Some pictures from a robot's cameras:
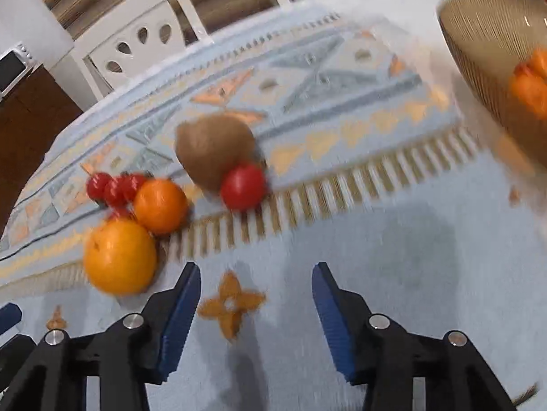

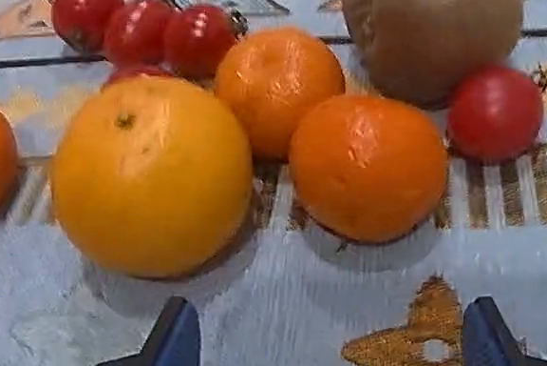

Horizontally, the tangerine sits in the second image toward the right.
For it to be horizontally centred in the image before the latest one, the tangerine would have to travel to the right.
